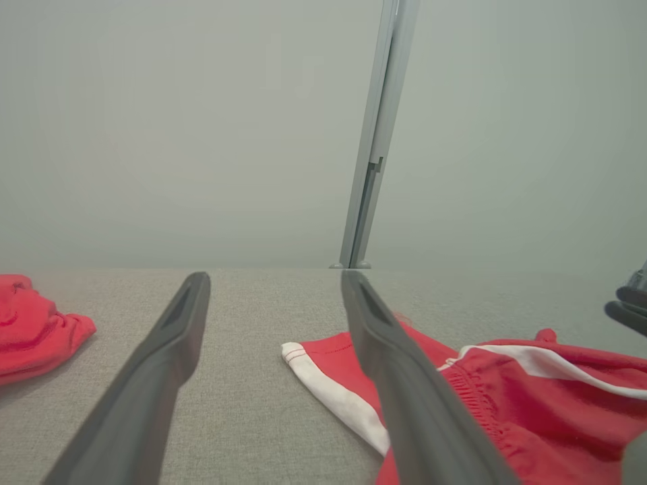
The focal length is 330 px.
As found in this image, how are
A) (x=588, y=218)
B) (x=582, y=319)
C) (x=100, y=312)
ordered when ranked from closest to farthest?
(x=100, y=312) → (x=582, y=319) → (x=588, y=218)

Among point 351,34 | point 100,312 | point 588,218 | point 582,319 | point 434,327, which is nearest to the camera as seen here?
point 100,312

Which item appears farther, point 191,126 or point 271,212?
point 271,212

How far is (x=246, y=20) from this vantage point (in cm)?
55.9

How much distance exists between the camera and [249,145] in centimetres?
64.5

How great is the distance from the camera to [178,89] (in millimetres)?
564

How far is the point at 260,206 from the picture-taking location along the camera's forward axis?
70.2cm

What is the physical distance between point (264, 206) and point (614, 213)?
95.8 cm

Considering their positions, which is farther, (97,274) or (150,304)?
(97,274)

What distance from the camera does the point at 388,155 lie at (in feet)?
2.489

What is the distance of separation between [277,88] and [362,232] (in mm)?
378

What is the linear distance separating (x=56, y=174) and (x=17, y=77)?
0.553 ft

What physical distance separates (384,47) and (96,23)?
0.517m

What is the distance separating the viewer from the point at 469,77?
72.9 centimetres

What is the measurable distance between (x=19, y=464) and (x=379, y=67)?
0.752 meters

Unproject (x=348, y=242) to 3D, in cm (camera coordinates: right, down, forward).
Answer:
(5.8, 0.2, 81.4)

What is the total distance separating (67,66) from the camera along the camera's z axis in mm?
490

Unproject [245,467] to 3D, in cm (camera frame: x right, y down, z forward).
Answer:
(-4.8, 14.1, 20.5)

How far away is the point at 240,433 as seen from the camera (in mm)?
225

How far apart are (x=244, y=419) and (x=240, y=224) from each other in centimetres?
51.0

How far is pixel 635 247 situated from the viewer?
1062mm

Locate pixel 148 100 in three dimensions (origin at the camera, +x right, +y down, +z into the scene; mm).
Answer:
(-309, -254, 554)

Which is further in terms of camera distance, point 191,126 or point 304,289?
point 191,126
